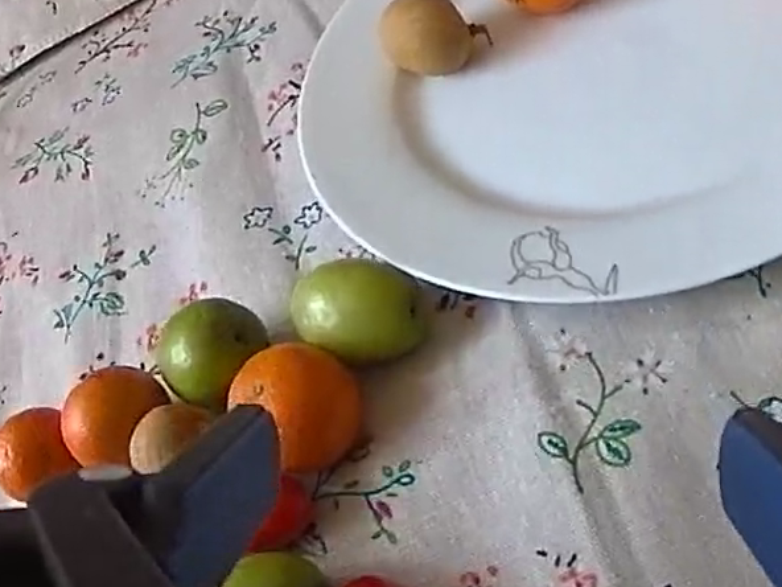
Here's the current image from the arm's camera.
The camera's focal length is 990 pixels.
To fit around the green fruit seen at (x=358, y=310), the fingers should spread 3.5 centimeters.
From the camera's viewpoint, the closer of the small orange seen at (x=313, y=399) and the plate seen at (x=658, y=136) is the small orange.
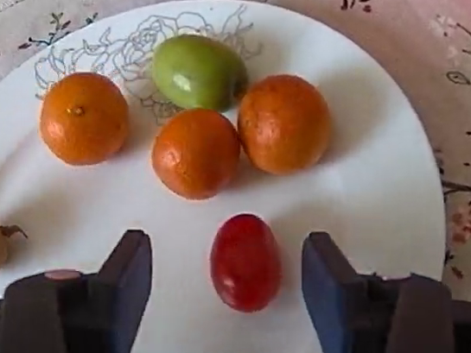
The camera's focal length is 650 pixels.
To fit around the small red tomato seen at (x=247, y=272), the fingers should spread 2.0 centimeters.
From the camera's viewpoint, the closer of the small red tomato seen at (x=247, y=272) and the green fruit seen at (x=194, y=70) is the small red tomato.
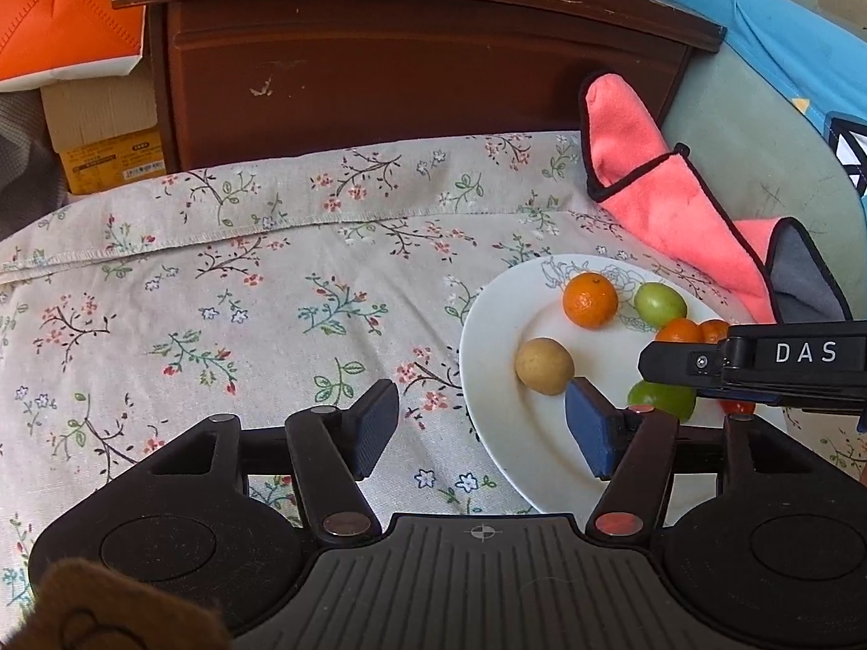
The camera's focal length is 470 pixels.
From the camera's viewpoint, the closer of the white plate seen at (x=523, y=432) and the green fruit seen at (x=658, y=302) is the white plate.
